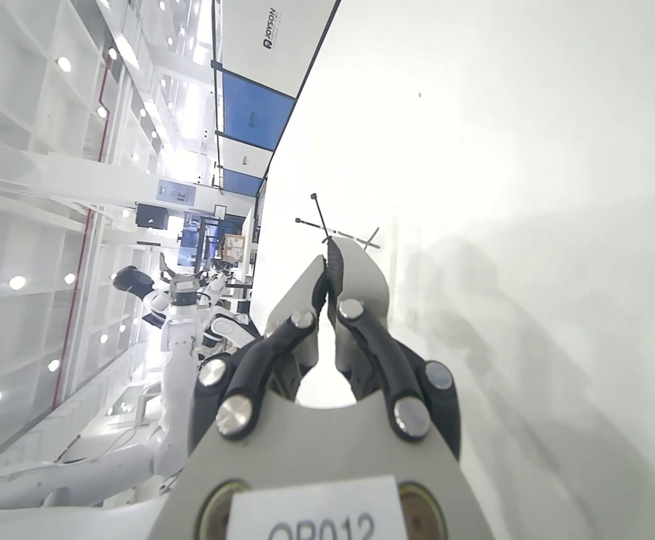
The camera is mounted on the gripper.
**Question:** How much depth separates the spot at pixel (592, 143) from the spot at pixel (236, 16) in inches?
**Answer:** Looks like 78.4 inches.

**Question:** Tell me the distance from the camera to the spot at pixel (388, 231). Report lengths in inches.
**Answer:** 6.6 inches from the camera.

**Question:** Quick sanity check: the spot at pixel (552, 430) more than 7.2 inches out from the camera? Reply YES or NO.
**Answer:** NO

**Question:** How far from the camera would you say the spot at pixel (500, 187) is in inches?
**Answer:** Estimated at 3.9 inches.

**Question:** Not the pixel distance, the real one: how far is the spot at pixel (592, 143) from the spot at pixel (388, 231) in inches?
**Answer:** About 4.1 inches, straight-line.

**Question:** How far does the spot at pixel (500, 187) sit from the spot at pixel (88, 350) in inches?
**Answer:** Best guess: 295.4 inches.

